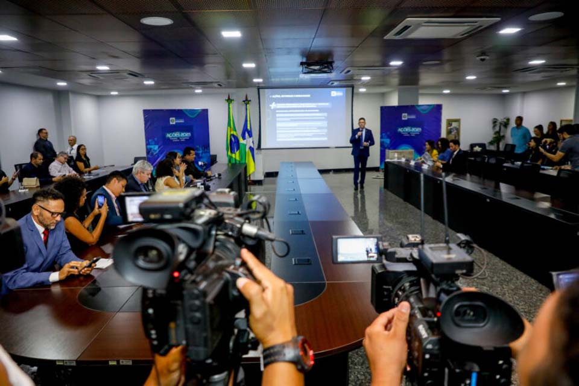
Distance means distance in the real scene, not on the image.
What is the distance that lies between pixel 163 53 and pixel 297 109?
5367 millimetres

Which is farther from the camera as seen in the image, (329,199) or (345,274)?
(329,199)

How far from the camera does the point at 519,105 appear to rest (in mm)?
13609

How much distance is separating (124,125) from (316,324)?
12211mm

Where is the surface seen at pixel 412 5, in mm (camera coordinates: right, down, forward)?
(1056, -1611, 3318)

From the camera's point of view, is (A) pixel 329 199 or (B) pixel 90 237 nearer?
(B) pixel 90 237

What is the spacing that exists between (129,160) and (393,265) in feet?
42.0

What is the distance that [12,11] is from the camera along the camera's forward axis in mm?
3230

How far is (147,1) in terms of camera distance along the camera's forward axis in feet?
10.0

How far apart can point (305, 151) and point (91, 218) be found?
9423mm

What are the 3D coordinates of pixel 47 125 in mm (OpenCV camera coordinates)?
(-6327, -1761, 10102)

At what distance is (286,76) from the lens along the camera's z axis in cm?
798

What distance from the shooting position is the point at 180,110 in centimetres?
930

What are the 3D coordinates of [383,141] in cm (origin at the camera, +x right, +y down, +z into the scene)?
(256, -141, 1052)

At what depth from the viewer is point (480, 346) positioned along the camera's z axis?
2.53ft

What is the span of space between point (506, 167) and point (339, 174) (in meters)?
5.31

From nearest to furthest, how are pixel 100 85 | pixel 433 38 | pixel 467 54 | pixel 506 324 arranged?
pixel 506 324 < pixel 433 38 < pixel 467 54 < pixel 100 85

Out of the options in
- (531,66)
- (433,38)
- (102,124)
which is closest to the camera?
(433,38)

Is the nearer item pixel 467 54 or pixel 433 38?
pixel 433 38

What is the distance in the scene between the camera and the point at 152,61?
5.88 m

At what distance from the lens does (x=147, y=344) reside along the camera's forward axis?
158cm

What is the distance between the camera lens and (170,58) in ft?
18.4

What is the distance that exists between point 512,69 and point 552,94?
634 centimetres
